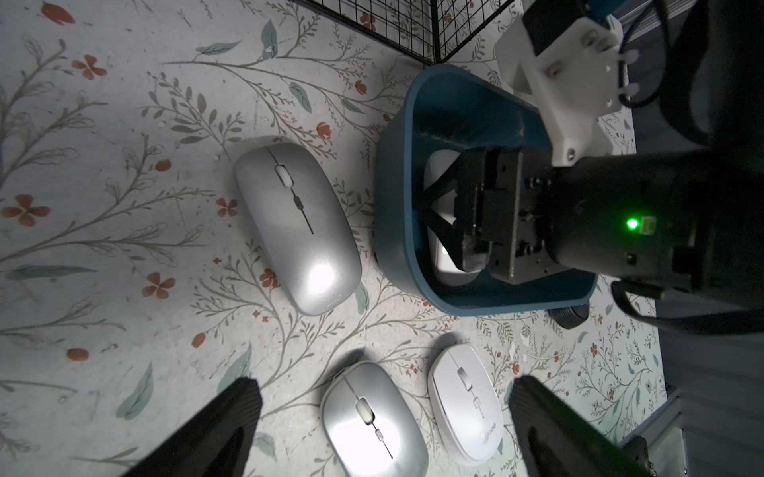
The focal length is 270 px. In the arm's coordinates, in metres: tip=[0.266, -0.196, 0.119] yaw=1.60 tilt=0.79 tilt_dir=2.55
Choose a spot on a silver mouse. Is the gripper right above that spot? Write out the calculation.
Silver mouse: at (297, 227)
Where the gripper would land: (303, 337)
Offset right in the picture ≈ -0.012 m
Offset up in the picture ≈ 0.067 m
Picture right, in the arm's axes = (cos(yaw), sin(yaw)) = (cos(1.60), sin(1.60)) = (-0.029, 1.000)
Picture up, in the arm's axes = (-sin(yaw), cos(yaw)) = (-1.000, -0.029)
Move = offset right * picture right + offset up * picture up = -0.012 * (-0.029, 1.000) + 0.067 * (-1.000, -0.029) = (-0.067, -0.014) m
Goal = tip + move = (0.266, -0.196) + (-0.067, -0.014) = (0.199, -0.210) m
Distance to move = sqrt((-0.067)^2 + (-0.014)^2) = 0.068 m
Lined up (within 0.02 m)? 0.068 >= 0.02, so no
